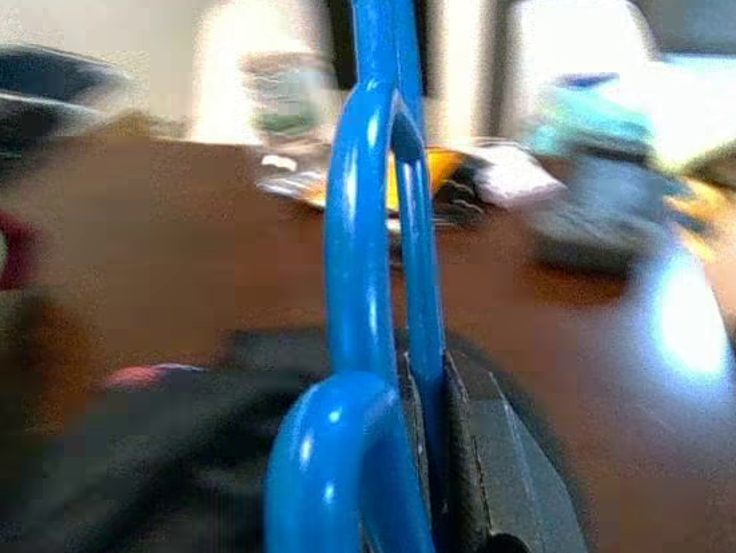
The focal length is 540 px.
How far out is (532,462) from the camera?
0.074 meters

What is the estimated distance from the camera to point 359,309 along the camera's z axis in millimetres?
64

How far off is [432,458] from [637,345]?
0.346 meters

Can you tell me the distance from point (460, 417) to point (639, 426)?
292 mm

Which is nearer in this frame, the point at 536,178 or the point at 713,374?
the point at 713,374

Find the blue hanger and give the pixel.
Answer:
(372, 299)

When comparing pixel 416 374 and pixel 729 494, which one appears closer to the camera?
pixel 416 374

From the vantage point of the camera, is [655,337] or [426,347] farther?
[655,337]

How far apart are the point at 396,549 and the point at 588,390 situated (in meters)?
0.317

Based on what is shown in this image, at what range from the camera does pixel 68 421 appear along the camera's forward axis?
32.8cm

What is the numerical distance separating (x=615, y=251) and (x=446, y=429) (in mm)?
377

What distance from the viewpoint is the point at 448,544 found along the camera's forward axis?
0.075 m

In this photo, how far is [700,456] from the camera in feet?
0.995

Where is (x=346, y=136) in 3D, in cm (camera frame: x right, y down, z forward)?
(-0.3, -1.9, 7.3)

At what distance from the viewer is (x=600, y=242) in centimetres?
42.1

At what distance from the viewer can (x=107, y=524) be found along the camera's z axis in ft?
0.731

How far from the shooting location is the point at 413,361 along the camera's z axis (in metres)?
0.099

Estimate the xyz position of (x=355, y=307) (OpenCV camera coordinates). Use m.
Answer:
(-0.001, 0.004, 0.065)
